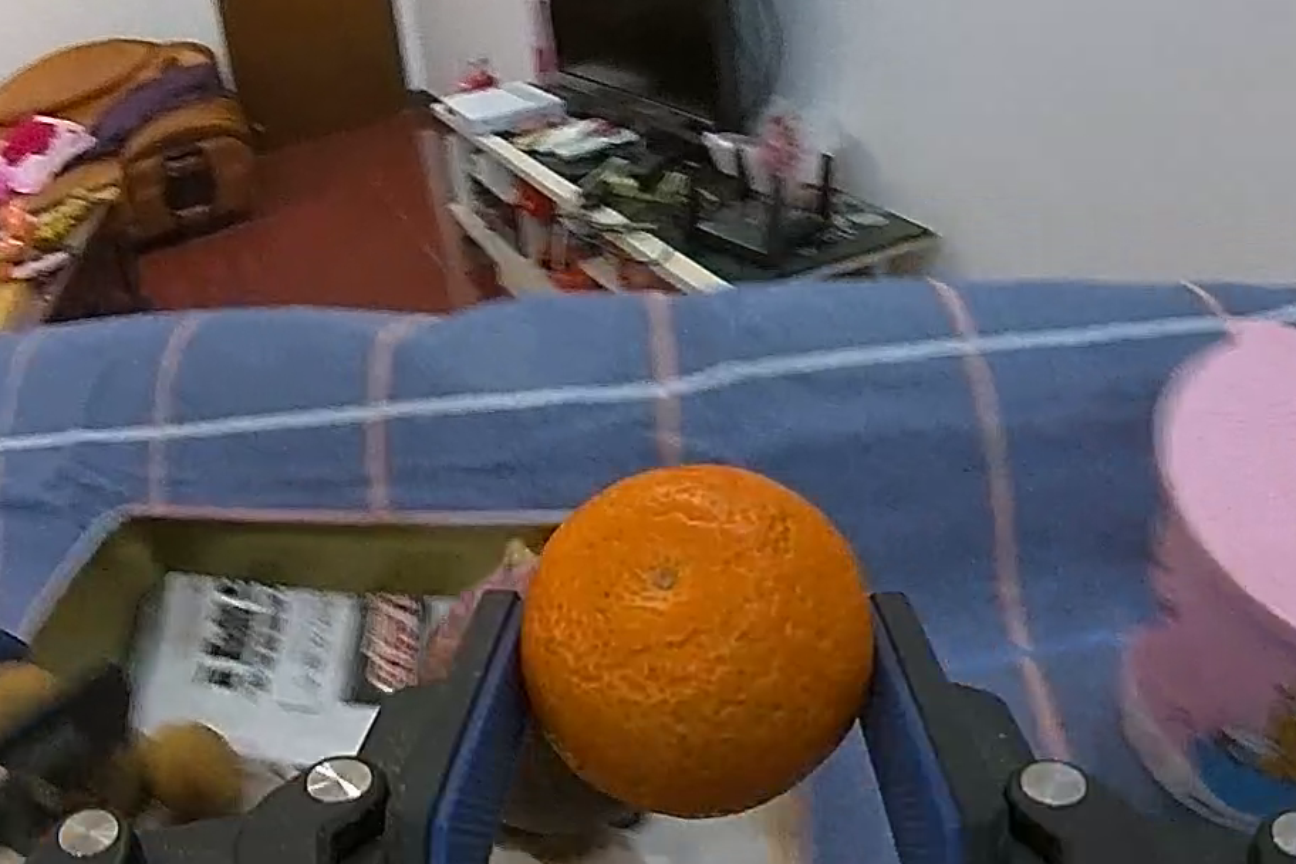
Is the 31 mm opening of the gripper too small for the big orange @ x=695, y=643? Yes.
Toward the blue cloth @ x=854, y=387 in the image: is the big orange @ x=695, y=643 moved up or down? Up.
Does sliding the big orange @ x=695, y=643 across to the blue cloth @ x=854, y=387 bring it closer to the camera or take it farther from the camera? Farther.
Should the blue cloth @ x=854, y=387 go left or right if it is to be horizontally centred in this photo? Left.
